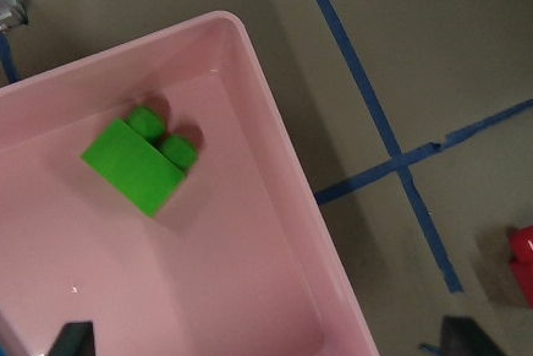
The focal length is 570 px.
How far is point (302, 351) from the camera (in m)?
0.404
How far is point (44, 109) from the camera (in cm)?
36.9
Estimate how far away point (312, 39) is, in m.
0.443
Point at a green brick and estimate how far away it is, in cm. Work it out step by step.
Position in the image: (120, 154)
Edges: (99, 136), (168, 196)
Size in the image = √((168 - 99)² + (196 - 136)²) = 91 px
Real size ≈ 6.2 cm
Depth = focal length · real size / size in the image = 570 · 6.2 / 91 = 38.8 cm
